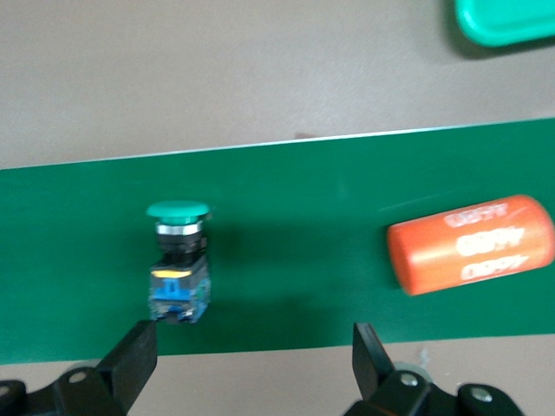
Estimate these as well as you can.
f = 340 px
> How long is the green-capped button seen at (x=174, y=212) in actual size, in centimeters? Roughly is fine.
4cm
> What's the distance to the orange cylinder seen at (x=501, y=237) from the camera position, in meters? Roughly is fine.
0.20m
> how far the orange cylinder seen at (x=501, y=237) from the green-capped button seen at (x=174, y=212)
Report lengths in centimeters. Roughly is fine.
20cm
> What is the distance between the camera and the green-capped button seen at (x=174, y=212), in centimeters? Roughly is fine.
22cm
